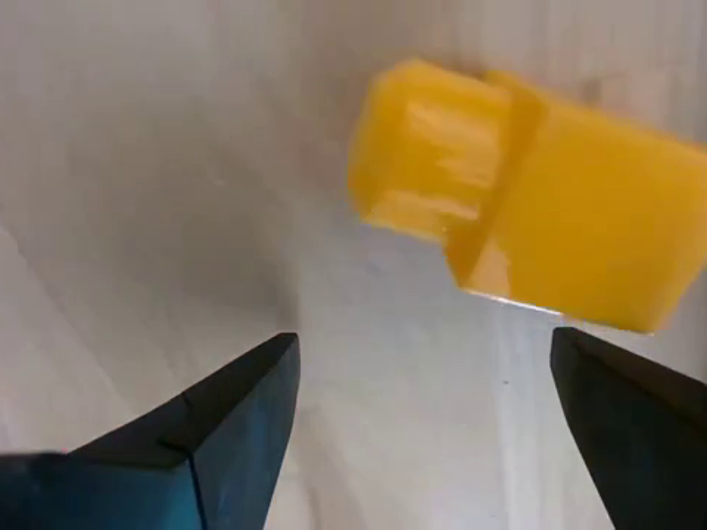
how far away is the spot at (610, 373) from the camera in this shot
No need to be exact. Use a full sentence.
Seen from the camera, the spot at (610, 373) lies at a depth of 81 mm.
How far apart are the spot at (158, 196) and the spot at (19, 301) in real space, point to point? No need to be exact. Use a full sentence.
A string stretched from the spot at (158, 196) to the spot at (19, 301) would measure 44 mm.
Quick one: the spot at (150, 170) or the spot at (563, 473), which is farther out from the camera? Use a full sentence.
When the spot at (563, 473) and the spot at (150, 170) are compared by camera distance, the farther is the spot at (563, 473).
Estimate the distance from the camera to the spot at (388, 251). No need to be exact. Use a full sentence.
The camera is separated from the spot at (388, 251) by 110 mm.
Report the depth value at the spot at (158, 196). No need to be exact. Use a full sentence.
The spot at (158, 196) lies at roughly 101 mm from the camera.
Work out how far the spot at (342, 180) is from the spot at (150, 170). No need to be exact. Use a full sentence.
The Euclidean distance from the spot at (342, 180) to the spot at (150, 170) measures 39 mm.
From where this photo was taken, how far away is the spot at (342, 180)? No need to be exact. Use a full sentence.
In this image, the depth of the spot at (342, 180) is roughly 101 mm.
